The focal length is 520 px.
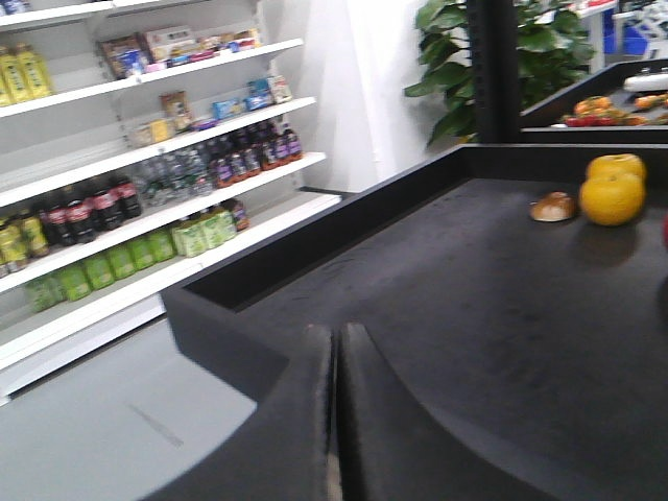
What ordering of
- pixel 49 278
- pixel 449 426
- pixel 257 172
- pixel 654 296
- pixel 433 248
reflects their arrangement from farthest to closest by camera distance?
pixel 257 172 > pixel 49 278 > pixel 433 248 > pixel 654 296 > pixel 449 426

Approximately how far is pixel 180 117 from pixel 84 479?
5.431ft

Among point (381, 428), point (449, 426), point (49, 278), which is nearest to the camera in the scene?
point (381, 428)

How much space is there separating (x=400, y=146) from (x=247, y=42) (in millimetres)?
956

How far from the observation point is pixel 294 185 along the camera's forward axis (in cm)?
324.1

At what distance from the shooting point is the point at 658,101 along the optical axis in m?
1.296

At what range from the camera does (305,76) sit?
2954 millimetres

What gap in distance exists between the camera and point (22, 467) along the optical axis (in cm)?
161.6

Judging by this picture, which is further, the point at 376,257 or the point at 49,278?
the point at 49,278

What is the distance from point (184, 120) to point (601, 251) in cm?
221.5

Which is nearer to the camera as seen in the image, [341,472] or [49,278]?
[341,472]

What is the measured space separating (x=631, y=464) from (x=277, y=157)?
2468 mm

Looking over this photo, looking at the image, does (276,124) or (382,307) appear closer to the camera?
(382,307)

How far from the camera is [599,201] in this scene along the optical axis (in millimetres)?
755

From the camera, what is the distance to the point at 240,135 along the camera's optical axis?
2.694 meters

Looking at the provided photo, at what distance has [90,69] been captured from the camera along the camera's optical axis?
2382 millimetres

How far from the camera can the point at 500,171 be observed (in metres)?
1.063

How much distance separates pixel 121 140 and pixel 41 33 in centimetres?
54.5

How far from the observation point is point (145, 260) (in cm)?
249.8

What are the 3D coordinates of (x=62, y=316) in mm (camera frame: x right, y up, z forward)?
(-1137, -343, 2217)

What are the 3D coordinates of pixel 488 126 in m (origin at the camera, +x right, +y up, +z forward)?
(0.333, 0.230, 1.091)

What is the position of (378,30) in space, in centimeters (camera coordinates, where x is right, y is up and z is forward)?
(23.8, 102.7, 259.7)

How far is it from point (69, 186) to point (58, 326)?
23.88 inches
